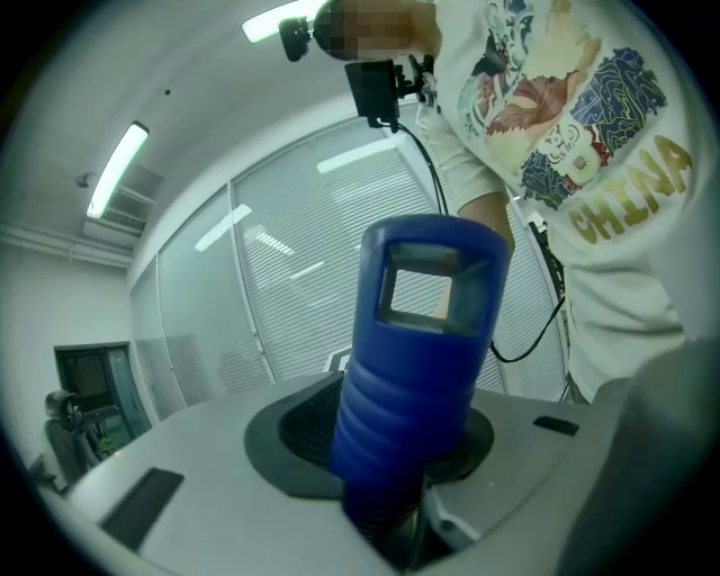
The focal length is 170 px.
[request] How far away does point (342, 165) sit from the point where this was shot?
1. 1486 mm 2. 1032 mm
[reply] 2
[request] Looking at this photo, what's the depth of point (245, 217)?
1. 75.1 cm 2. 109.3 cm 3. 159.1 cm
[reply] 2
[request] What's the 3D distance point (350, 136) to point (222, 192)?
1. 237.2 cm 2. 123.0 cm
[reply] 2
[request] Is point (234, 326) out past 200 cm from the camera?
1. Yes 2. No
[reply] 2
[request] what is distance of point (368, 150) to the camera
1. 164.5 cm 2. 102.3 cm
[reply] 2
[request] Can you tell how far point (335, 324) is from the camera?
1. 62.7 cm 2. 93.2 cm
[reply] 2
